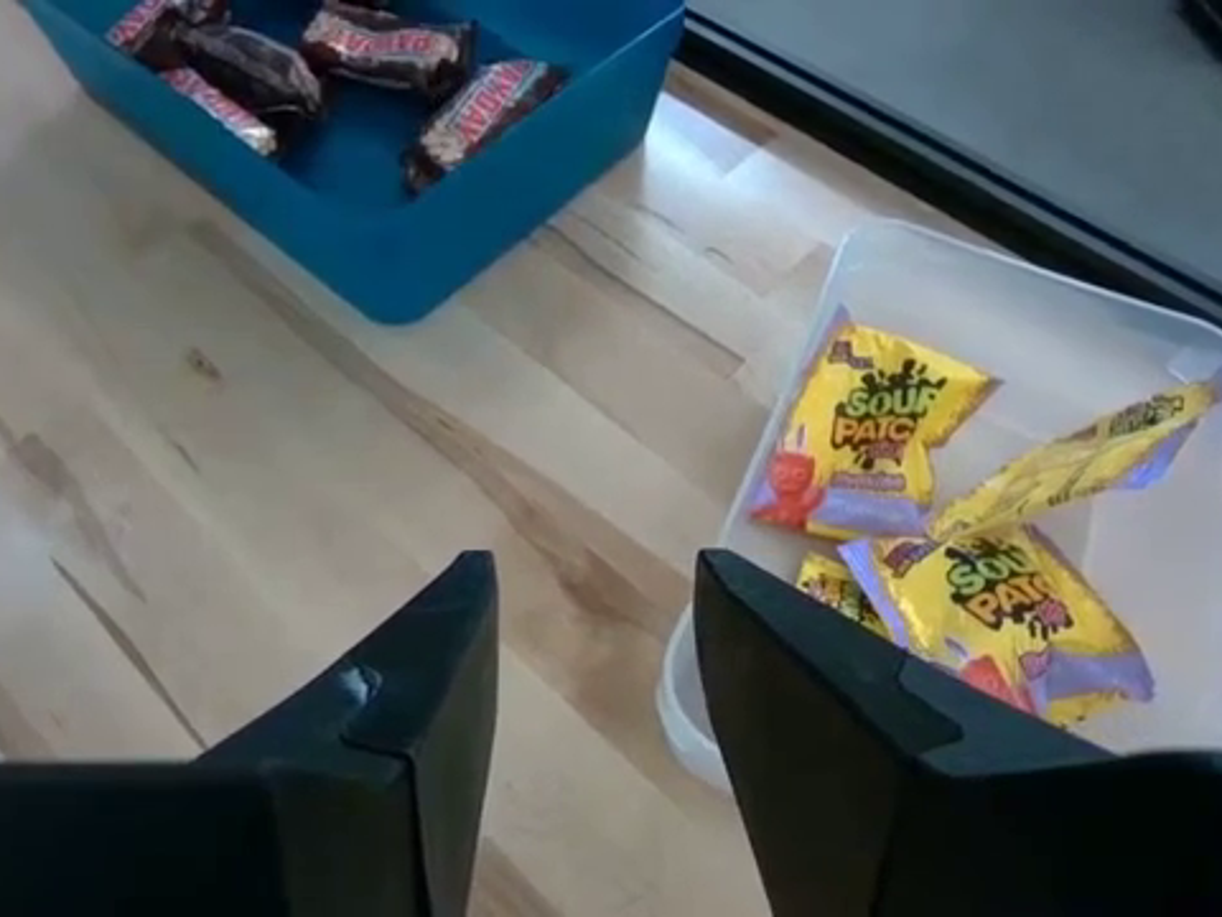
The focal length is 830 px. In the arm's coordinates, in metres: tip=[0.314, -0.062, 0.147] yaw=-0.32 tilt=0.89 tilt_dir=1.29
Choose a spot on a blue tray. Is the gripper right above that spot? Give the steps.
Blue tray: at (393, 250)
Going straight down, the gripper lands at: (600, 788)
Offset right in the image ≈ -0.066 m
Offset up in the image ≈ 0.166 m
Image right, in the arm's axes = (cos(yaw), sin(yaw)) = (cos(-0.32), sin(-0.32)) = (0.949, -0.315)
Image up, in the arm's axes = (-sin(yaw), cos(yaw)) = (0.315, 0.949)
Move = offset right × image right + offset up × image up = -0.066 × (0.949, -0.315) + 0.166 × (0.315, 0.949) = (-0.010, 0.178) m
New position = tip + move = (0.314, -0.062) + (-0.010, 0.178) = (0.304, 0.116) m
Length of the move = √((-0.010)² + 0.178²) = 0.178 m
Lined up (within 0.02 m)? 0.178 ≥ 0.02, so no
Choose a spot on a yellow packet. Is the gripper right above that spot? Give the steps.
Yellow packet: at (986, 602)
Going straight down, the gripper lands at: (600, 788)
Offset right in the image ≈ 0.115 m
Offset up in the image ≈ 0.045 m
Image right, in the arm's axes = (cos(yaw), sin(yaw)) = (cos(-0.32), sin(-0.32)) = (0.949, -0.315)
Image up, in the arm's axes = (-sin(yaw), cos(yaw)) = (0.315, 0.949)
Move = offset right × image right + offset up × image up = 0.115 × (0.949, -0.315) + 0.045 × (0.315, 0.949) = (0.123, 0.006) m
New position = tip + move = (0.314, -0.062) + (0.123, 0.006) = (0.437, -0.056) m
Length of the move = √(0.123² + 0.006²) = 0.123 m
Lined up (within 0.02 m)? 0.123 ≥ 0.02, so no
